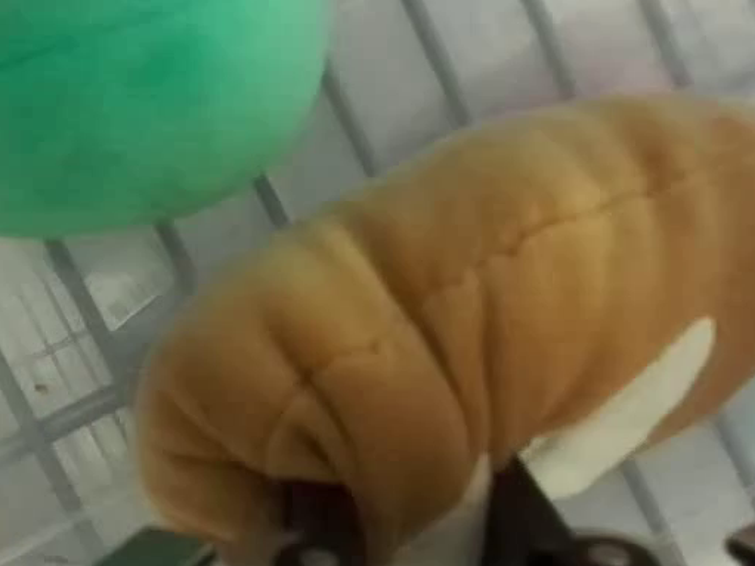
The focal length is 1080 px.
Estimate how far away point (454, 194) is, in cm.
14.6
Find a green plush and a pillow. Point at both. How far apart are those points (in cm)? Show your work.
Green plush: pixel (96, 53), depth ≈ 14.4 cm
Pillow: pixel (532, 260), depth ≈ 14.0 cm
Difference across the image ≈ 6.3 cm
Depth difference = 14.4 − 14.0 = 0.4 cm
Distance = √(difference across the image² + depth difference²) = √(6.3² + 0.4²) = 6.3 cm
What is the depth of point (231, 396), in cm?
14.5
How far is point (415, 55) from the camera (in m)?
0.20
